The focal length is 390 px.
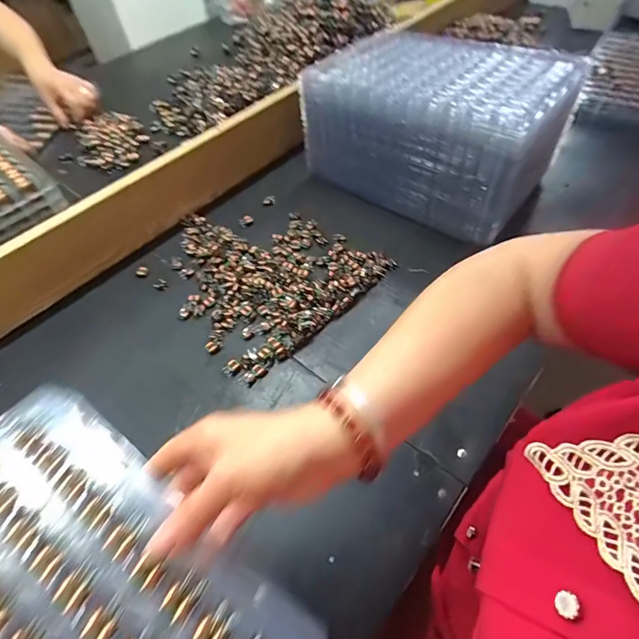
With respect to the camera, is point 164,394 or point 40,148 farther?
point 40,148

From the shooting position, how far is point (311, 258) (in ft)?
1.948

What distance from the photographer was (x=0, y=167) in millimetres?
534

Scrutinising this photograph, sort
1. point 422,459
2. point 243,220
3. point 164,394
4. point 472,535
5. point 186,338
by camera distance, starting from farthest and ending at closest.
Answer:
point 243,220
point 186,338
point 164,394
point 422,459
point 472,535

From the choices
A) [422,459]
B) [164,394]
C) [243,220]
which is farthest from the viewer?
[243,220]

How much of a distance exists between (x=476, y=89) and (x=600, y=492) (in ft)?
1.661

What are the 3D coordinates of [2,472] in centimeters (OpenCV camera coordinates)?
(-19.5, 9.4, 24.3)

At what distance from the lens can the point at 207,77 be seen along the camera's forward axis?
89.4cm

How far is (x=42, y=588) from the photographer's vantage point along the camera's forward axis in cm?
21.1

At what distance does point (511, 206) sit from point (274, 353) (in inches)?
14.16

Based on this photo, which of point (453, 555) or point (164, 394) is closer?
point (453, 555)

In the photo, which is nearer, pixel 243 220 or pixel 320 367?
pixel 320 367

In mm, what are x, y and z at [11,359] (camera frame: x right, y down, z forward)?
(-417, 54, 533)

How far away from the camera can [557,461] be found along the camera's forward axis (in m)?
0.232

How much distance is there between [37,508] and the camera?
0.765 feet

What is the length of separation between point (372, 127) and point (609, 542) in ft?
1.786

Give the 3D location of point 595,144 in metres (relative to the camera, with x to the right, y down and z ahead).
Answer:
(0.502, -0.319, 0.719)

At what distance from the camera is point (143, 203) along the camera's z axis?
0.611 meters

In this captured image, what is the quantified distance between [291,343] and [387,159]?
0.317 m

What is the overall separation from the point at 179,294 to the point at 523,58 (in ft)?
1.996

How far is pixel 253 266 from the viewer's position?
579 mm

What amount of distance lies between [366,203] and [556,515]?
1.766 ft

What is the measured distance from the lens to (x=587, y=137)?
71.6 cm
